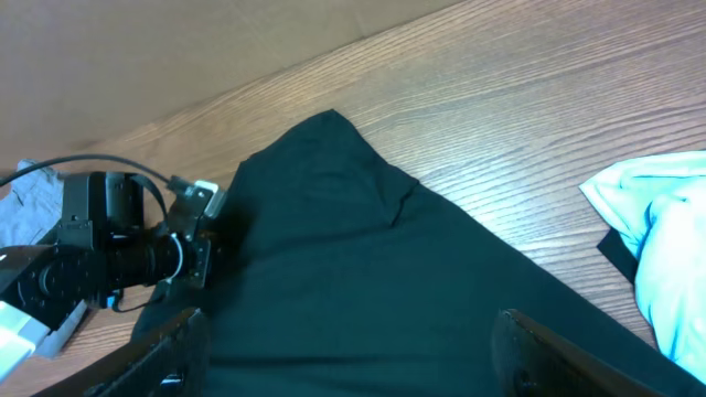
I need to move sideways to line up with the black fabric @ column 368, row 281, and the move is 0.9 in to the right.
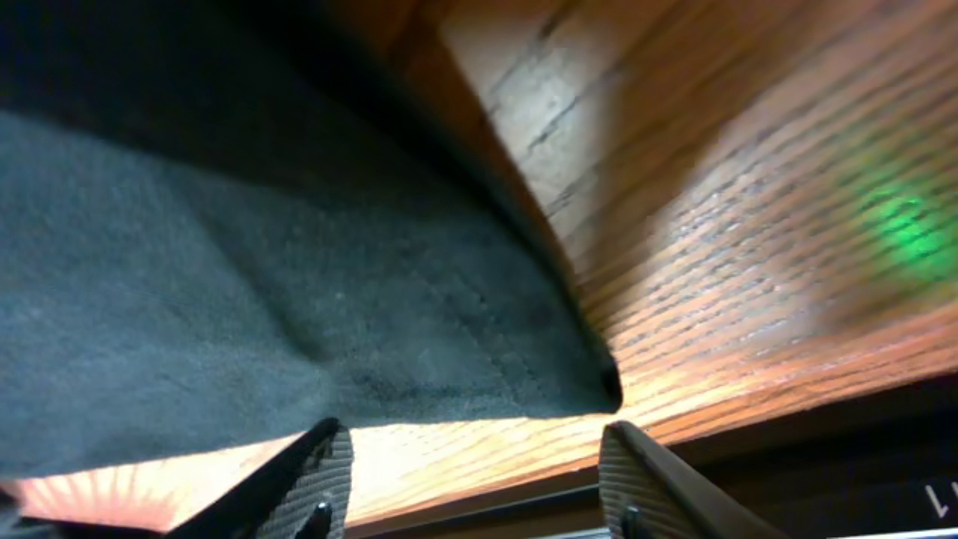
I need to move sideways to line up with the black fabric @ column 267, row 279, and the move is 1.3 in to the left.
